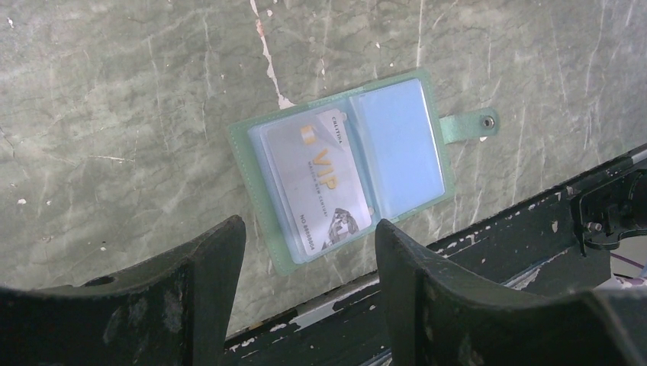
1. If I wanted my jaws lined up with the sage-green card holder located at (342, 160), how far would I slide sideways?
0.8 inches to the right
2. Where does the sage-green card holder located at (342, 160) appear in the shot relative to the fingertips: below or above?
above
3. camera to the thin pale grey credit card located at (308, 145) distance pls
8.3 inches
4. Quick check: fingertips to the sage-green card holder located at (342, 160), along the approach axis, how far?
2.9 inches
